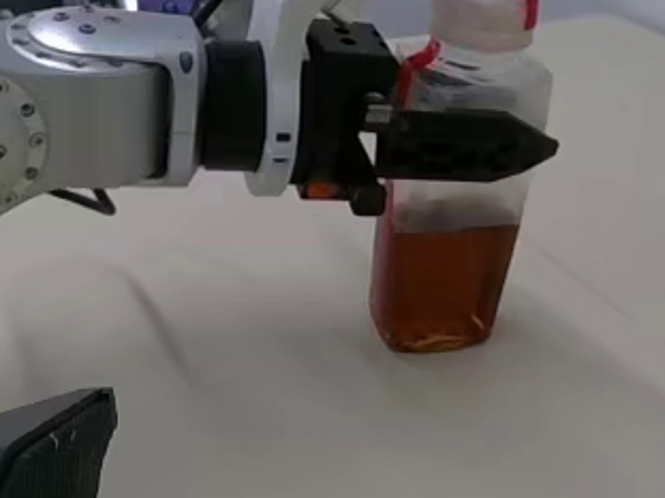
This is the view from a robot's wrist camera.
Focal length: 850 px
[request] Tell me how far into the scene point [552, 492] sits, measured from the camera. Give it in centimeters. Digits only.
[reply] 30.7
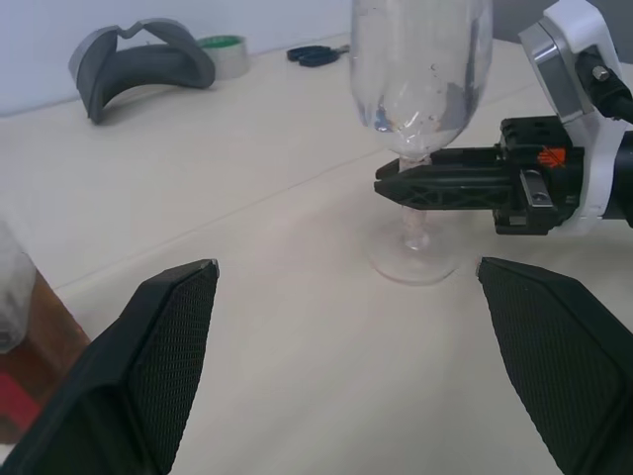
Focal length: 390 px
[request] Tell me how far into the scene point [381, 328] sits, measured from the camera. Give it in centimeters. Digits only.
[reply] 23.0
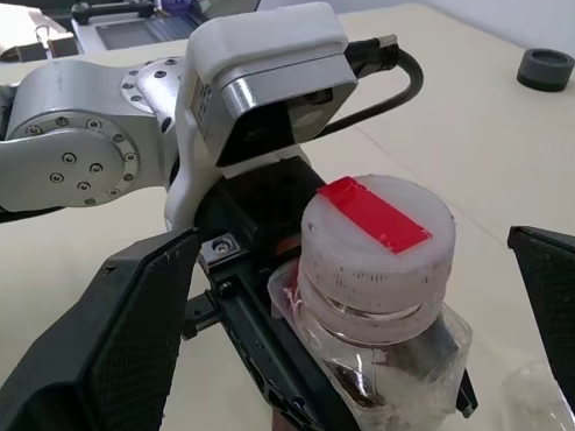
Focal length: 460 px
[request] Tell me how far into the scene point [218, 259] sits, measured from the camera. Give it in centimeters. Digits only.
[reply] 15.3
